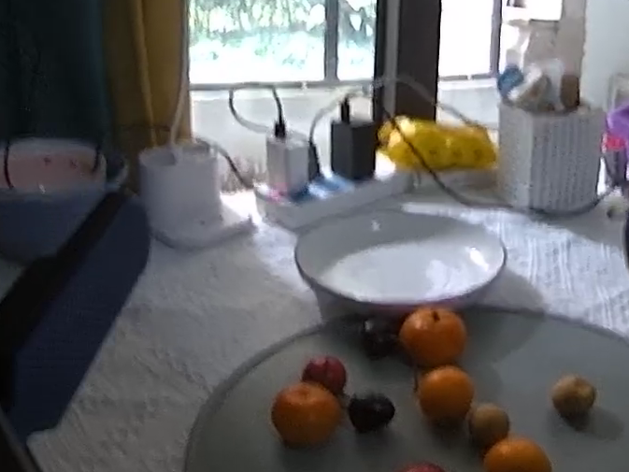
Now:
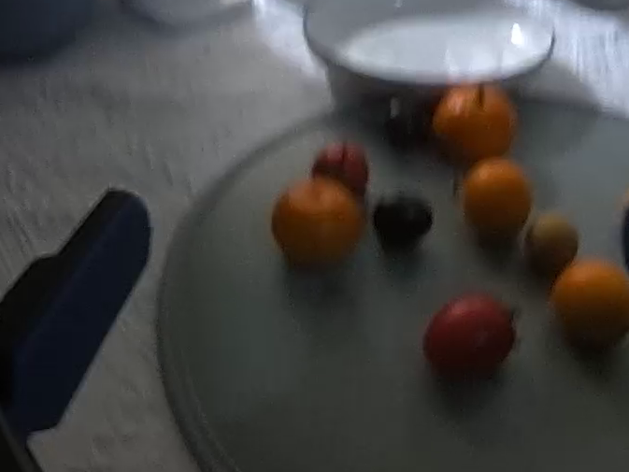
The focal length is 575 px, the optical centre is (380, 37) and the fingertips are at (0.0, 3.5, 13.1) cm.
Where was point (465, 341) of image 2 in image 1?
out of view
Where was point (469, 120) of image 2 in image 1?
[427, 333]
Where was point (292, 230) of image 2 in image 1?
[286, 419]
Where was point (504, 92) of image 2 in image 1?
[454, 311]
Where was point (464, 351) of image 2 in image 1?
out of view
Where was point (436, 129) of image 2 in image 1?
[402, 341]
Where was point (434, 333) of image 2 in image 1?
out of view
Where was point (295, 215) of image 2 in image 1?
[289, 408]
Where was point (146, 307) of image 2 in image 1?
[175, 470]
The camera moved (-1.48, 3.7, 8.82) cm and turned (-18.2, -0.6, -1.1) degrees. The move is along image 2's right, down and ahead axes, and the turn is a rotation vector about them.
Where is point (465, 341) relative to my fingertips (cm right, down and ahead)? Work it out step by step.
Same point in image 1: out of view, so can't triangulate
Depth ≈ 17.6 cm
Right of the camera ≈ 2.9 cm
Down from the camera ≈ 10.5 cm
Offset = (right, down, depth) − fingertips = (2.9, 10.5, 17.6) − (0.0, 3.5, 13.1) = (2.9, 7.0, 4.5) cm
Between the fingers? no
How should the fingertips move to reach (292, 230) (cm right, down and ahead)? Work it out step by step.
Same point in image 1: (286, 419)
Lens distortion: too large to triangulate
Depth ≈ 22.1 cm
Right of the camera ≈ -3.6 cm
Down from the camera ≈ 7.8 cm
Offset = (right, down, depth) − fingertips = (-3.6, 7.8, 22.1) − (0.0, 3.5, 13.1) = (-3.6, 4.3, 9.0) cm
Between the fingers? no
